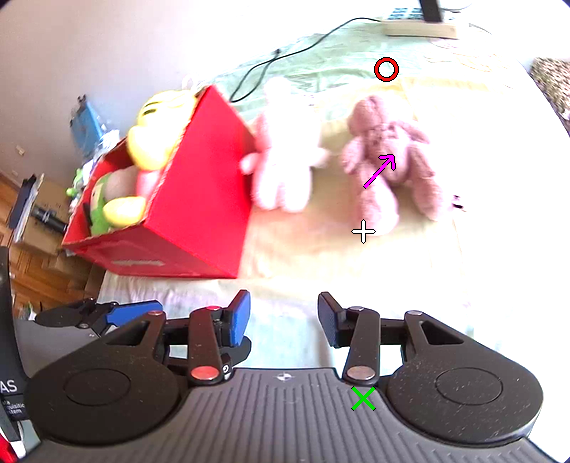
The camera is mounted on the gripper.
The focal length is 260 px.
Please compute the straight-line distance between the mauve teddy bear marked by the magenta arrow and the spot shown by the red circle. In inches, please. ~8.9 in
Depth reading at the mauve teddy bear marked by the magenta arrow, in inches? ~8.5 in
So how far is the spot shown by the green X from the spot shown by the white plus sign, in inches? ~7.1 in
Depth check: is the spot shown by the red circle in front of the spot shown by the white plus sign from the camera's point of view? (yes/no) no
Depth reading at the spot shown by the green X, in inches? ~1.9 in
